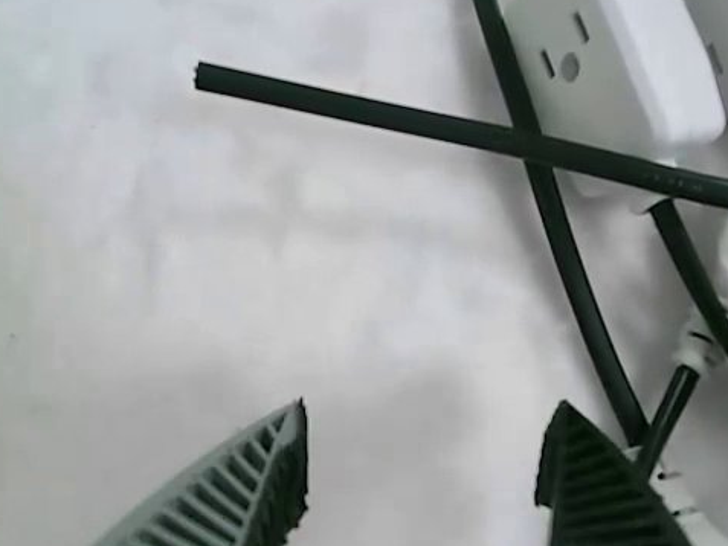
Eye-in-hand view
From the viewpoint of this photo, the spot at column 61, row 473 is 0.133 m away.
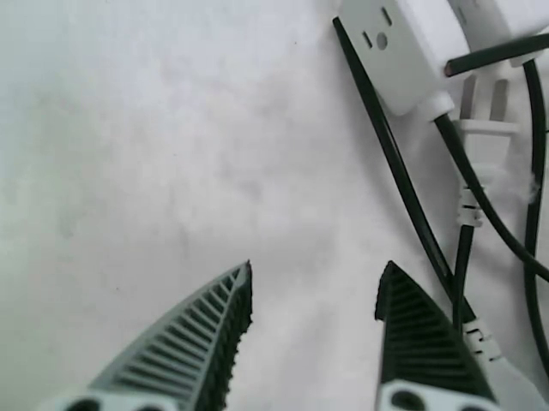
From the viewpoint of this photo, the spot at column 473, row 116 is 0.129 m away.
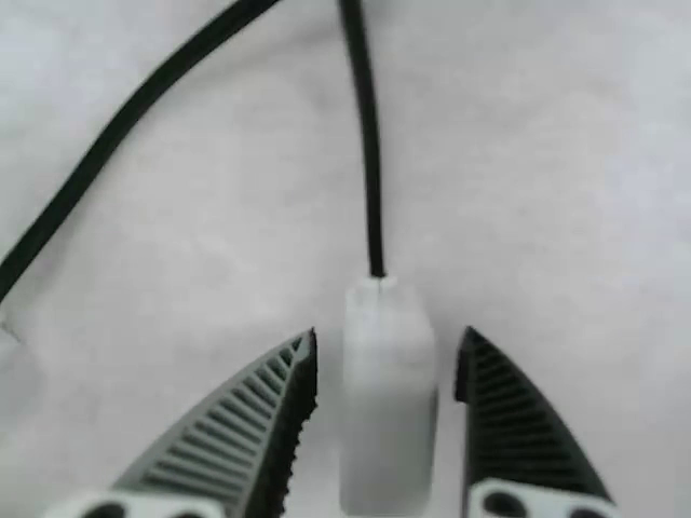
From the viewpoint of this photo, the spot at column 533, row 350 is 0.126 m away.
